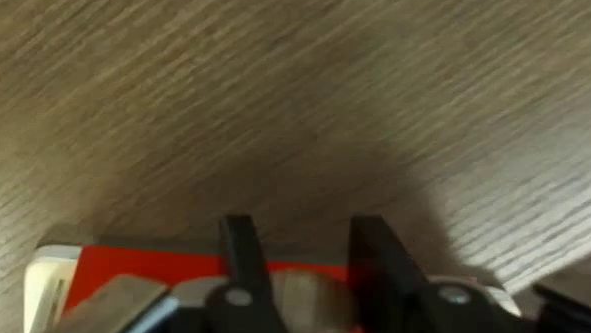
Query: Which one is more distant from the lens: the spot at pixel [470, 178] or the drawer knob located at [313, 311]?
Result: the spot at pixel [470, 178]
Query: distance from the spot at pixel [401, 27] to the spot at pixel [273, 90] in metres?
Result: approximately 0.036 m
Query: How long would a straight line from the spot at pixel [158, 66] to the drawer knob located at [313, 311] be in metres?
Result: approximately 0.077 m
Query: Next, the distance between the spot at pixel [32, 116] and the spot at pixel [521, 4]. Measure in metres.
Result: approximately 0.131 m
